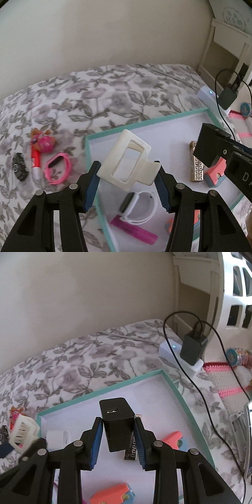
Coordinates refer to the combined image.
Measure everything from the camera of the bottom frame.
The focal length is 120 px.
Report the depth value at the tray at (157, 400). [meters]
0.228 meters.

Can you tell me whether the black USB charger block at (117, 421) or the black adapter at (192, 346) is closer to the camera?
The black USB charger block.

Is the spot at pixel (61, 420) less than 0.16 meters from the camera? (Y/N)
N.

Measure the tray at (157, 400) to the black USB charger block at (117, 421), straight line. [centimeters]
13.9 centimeters.

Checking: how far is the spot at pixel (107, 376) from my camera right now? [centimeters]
28.3 centimeters.

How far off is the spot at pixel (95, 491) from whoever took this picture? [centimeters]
13.2 centimeters.

